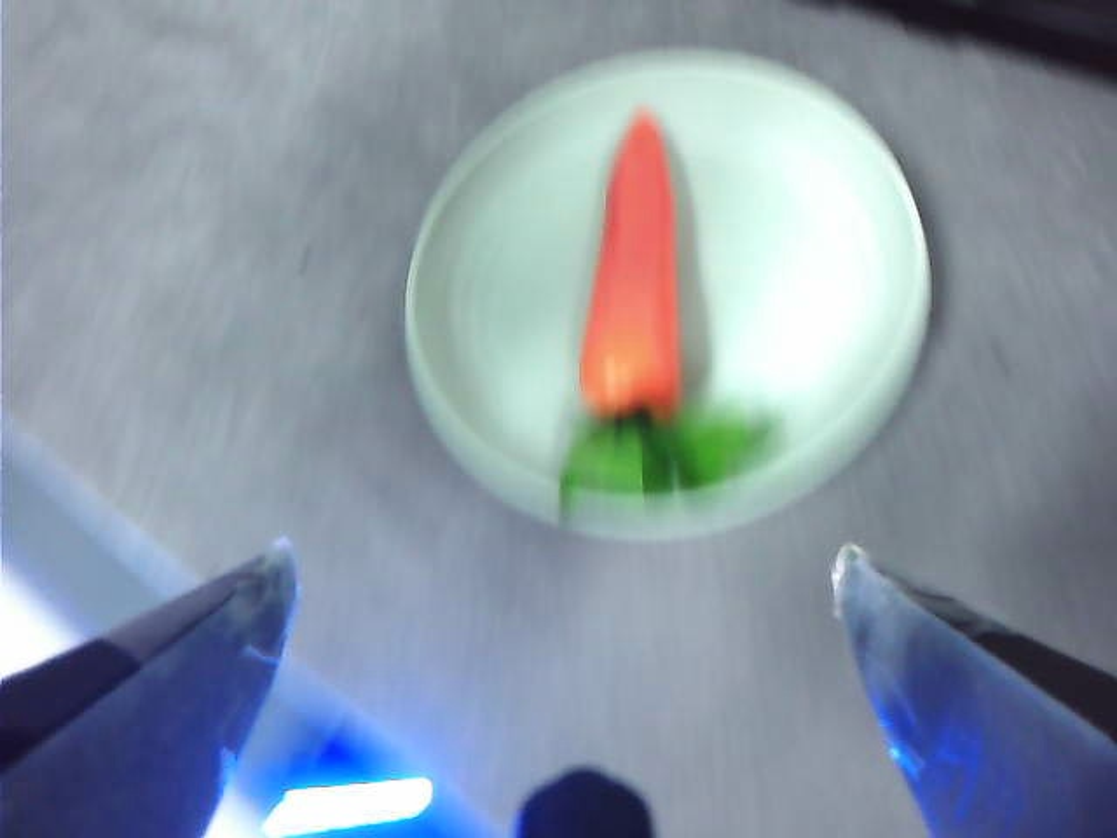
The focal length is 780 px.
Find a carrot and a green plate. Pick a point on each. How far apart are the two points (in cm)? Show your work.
Carrot: pixel (630, 344), depth ≈ 28.1 cm
Green plate: pixel (805, 283), depth ≈ 31.2 cm
Offset across the image ≈ 7.6 cm
Depth offset = 31.2 - 28.1 = 3.1 cm
Straight-line distance = √(offset across the image² + depth offset²) = √(7.6² + 3.1²) = 8.2 cm
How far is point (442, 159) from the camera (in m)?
0.37
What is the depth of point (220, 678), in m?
0.09
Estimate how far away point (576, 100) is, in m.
0.34
